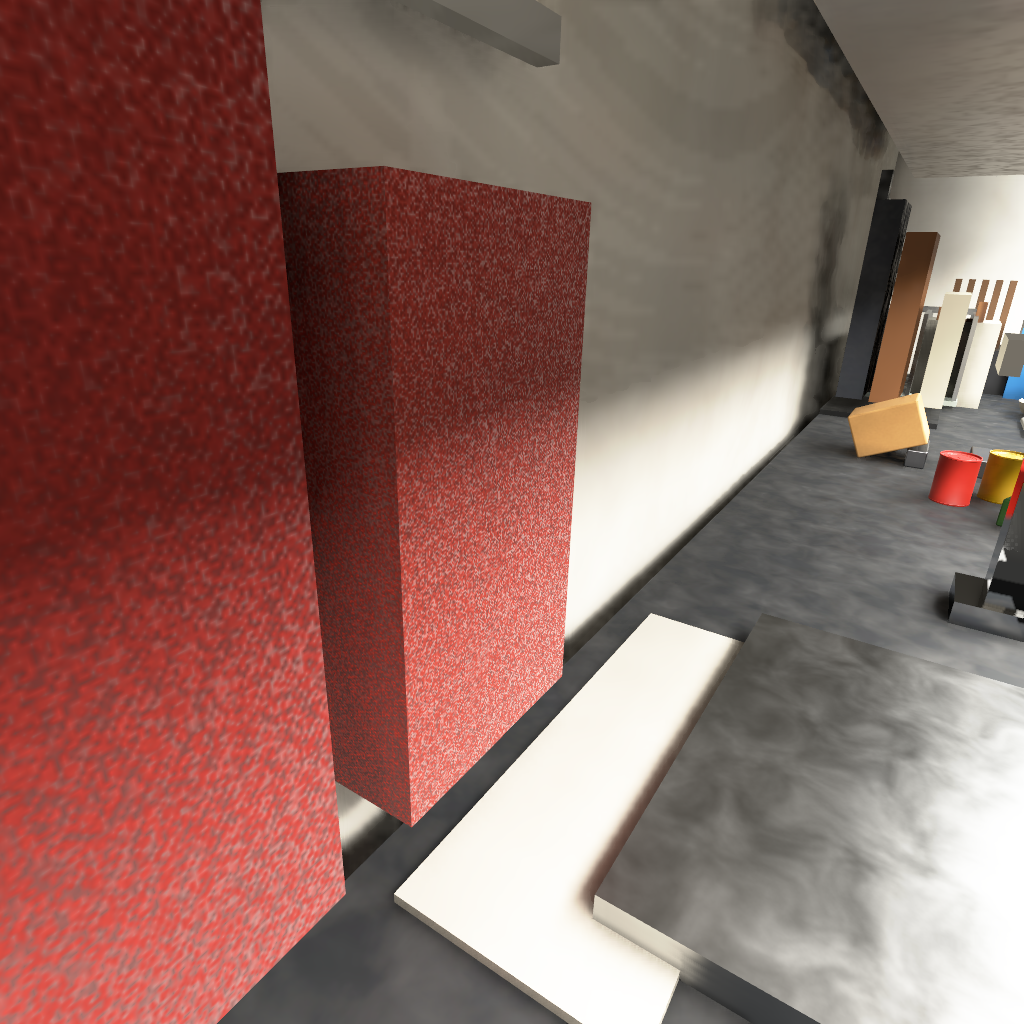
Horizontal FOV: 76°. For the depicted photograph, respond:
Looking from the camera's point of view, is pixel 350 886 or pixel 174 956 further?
pixel 350 886

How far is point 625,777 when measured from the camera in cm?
54.7

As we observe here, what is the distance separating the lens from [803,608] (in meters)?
0.84

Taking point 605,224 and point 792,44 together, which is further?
point 792,44

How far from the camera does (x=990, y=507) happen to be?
1.21 meters

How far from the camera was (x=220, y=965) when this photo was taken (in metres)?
0.32

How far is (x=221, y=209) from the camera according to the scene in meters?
0.24

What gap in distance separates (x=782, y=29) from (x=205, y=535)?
1.33 meters

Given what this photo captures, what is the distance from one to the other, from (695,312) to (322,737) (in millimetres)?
928

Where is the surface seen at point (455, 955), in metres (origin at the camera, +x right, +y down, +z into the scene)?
(-0.036, 0.281, 0.412)

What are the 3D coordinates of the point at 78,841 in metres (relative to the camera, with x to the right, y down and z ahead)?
(-0.163, 0.124, 0.245)

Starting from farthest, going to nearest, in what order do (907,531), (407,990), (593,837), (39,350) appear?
(907,531) > (593,837) > (407,990) > (39,350)

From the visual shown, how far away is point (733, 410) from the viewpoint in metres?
1.40

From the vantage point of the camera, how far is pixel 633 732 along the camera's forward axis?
0.60 m

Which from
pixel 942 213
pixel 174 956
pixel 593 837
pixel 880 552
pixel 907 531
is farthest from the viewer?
pixel 942 213

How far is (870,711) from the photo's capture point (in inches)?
23.68

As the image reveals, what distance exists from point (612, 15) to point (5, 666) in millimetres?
753

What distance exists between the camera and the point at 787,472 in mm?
1387

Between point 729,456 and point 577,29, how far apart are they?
3.307 feet

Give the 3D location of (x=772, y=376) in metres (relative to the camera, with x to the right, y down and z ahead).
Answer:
(0.663, -0.345, 1.656)

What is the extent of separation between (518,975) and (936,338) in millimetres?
1935

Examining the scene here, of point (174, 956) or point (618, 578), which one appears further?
point (618, 578)

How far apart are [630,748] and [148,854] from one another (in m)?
0.41
